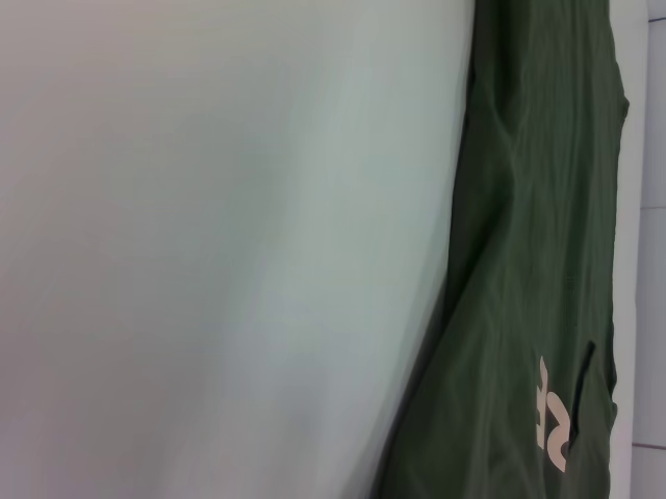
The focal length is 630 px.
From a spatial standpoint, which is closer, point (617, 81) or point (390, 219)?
point (390, 219)

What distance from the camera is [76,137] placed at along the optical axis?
109 mm

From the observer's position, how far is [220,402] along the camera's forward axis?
0.458 feet

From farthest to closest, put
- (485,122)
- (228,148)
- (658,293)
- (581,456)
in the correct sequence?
1. (658,293)
2. (581,456)
3. (485,122)
4. (228,148)

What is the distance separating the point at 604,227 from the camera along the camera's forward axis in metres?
0.633

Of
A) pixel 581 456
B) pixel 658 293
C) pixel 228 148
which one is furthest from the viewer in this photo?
pixel 658 293

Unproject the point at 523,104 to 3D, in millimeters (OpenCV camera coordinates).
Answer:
(92, -70, 298)

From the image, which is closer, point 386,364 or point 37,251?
point 37,251

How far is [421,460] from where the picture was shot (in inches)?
8.24

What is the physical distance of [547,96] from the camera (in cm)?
43.4

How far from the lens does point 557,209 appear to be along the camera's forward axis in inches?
17.73

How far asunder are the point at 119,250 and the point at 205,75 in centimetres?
4.5

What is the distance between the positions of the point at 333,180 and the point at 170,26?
0.227ft

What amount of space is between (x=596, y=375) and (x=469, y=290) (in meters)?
0.357

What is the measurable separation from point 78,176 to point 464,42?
0.734ft

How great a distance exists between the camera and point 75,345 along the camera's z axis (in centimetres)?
10.8

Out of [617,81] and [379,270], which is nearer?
[379,270]

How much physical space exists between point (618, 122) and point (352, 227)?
0.652 metres

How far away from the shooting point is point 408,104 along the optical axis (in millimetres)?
232

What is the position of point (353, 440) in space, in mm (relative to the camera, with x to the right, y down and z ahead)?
(8, 56, 191)

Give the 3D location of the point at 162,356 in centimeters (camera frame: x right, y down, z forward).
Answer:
(-3.2, 2.0, 12.5)

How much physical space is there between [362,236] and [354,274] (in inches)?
0.53

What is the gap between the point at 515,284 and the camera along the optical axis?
0.338 m
